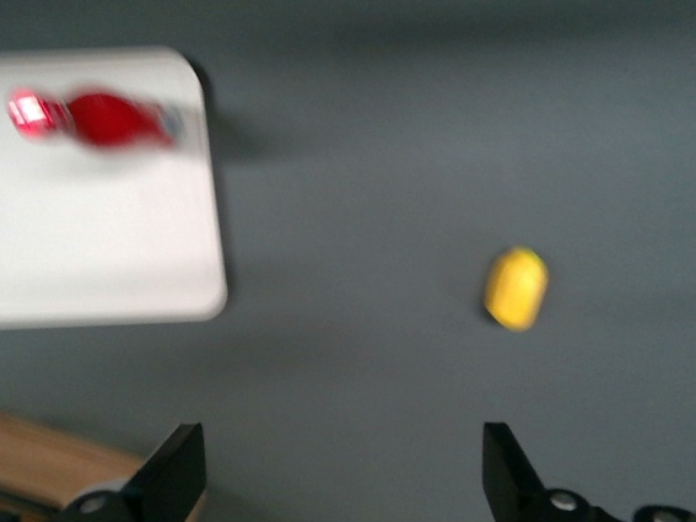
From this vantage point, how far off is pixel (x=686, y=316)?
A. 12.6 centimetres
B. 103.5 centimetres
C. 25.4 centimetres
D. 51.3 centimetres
D
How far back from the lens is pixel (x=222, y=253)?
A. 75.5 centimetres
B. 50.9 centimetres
B
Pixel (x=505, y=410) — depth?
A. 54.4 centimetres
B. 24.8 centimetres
A
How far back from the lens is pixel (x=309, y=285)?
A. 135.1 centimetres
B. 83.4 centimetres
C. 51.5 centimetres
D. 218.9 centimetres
C
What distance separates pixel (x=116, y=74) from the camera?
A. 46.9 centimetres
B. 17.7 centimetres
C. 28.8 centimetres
A
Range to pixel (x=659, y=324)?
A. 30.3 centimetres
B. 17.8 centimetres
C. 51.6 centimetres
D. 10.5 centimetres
C
